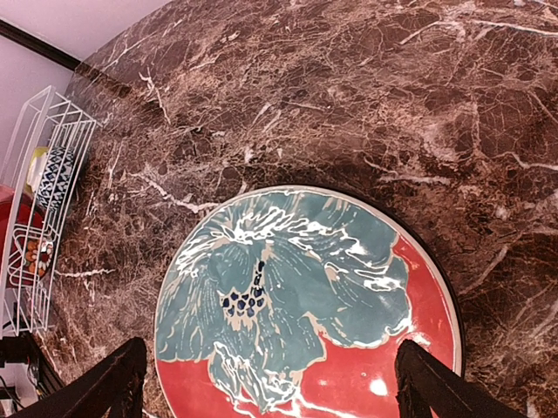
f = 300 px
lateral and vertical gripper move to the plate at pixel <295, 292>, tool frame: 14 mm right; 37 mm down
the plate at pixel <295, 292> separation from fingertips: 89 mm
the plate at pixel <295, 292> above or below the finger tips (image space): above
